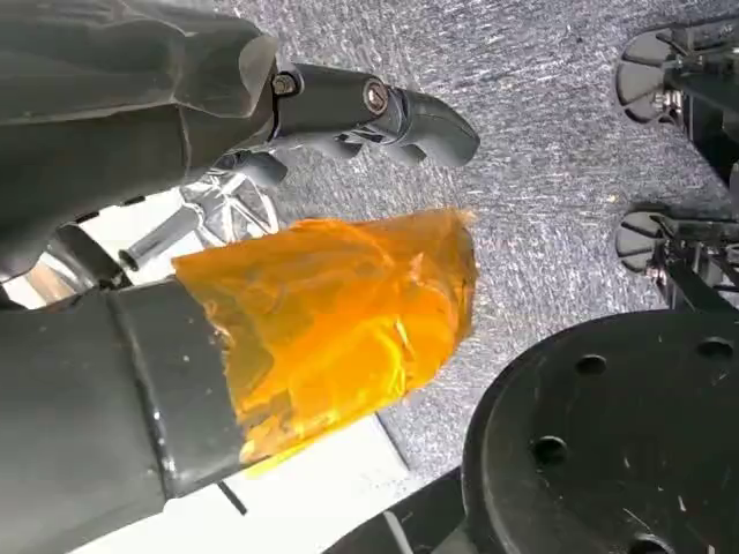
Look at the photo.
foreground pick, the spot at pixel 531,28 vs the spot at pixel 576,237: spot at pixel 531,28
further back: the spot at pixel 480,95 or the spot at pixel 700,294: spot at pixel 480,95
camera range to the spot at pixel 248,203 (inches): 40
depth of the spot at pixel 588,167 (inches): 25
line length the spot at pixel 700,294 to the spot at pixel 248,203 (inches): 31
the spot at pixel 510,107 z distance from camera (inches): 26
